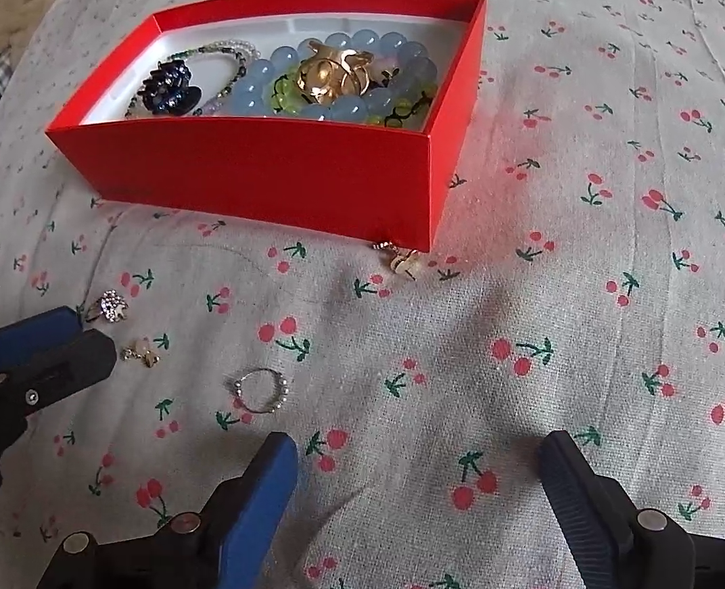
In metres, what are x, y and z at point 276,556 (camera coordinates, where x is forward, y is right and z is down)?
(0.104, -0.028, 0.076)

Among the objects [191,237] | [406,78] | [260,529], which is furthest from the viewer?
[191,237]

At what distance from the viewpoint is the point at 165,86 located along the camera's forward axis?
143 millimetres

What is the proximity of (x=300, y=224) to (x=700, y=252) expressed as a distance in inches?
6.02

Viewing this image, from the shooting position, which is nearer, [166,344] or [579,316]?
[579,316]

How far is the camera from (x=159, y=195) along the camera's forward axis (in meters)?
0.166

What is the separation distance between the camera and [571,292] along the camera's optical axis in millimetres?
122

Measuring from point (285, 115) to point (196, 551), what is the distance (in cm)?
12.9

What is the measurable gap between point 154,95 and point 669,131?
228 millimetres

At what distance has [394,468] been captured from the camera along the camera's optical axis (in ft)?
0.367

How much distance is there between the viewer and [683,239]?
0.122m

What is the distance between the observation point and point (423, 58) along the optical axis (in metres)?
0.131

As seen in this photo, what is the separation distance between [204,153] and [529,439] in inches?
5.42

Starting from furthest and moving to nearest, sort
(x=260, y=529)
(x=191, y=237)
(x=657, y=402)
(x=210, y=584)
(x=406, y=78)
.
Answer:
(x=191, y=237) > (x=406, y=78) > (x=657, y=402) > (x=260, y=529) > (x=210, y=584)

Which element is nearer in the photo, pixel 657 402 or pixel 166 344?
pixel 657 402

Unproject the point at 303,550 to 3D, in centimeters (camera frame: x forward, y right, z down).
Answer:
(10.3, -2.0, 7.3)

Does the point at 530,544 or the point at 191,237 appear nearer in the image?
the point at 530,544

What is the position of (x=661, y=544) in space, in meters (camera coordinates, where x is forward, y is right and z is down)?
(0.052, 0.055, 0.047)

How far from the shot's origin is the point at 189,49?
0.175m

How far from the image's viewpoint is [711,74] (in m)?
0.158

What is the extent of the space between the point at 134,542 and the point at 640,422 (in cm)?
13.9

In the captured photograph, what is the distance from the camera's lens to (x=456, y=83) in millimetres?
110

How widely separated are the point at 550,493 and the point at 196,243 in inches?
6.08
